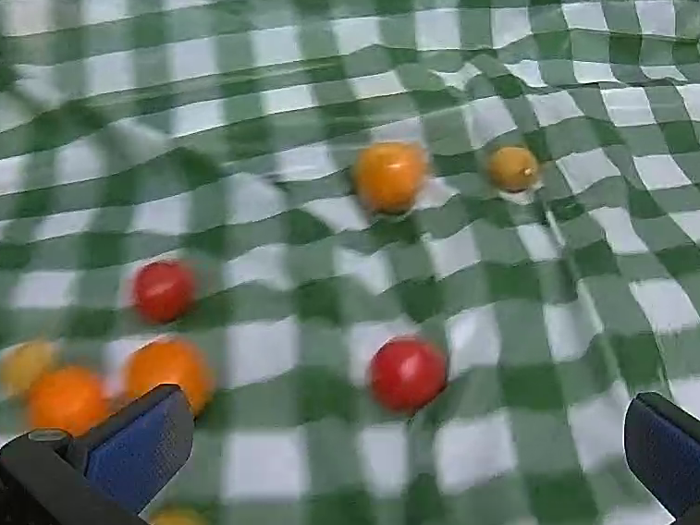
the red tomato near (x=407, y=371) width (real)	3.2 centimetres
